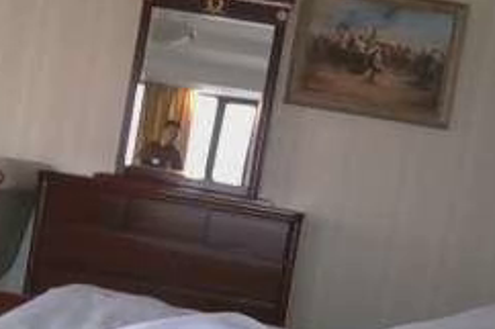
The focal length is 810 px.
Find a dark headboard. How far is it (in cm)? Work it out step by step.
Pixel: (185, 248)
Edge pixels: (35, 229), (292, 261)
Size in the image = √((292 − 35)² + (261 − 229)²) = 259 px
Actual size ≈ 112.1 cm
Distance from the camera = focal length × actual size ÷ size in the image = 810 × 112.1 ÷ 259 = 350.6 cm
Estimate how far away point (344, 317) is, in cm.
391.0
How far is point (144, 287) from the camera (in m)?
3.474
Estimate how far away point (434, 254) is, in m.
3.891
